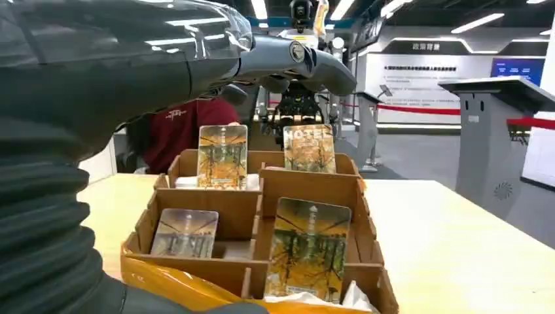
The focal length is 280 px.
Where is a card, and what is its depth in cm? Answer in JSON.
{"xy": [311, 228], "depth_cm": 20.4}
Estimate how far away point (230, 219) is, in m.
0.270
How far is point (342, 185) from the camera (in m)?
0.290
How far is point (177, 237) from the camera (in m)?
0.250
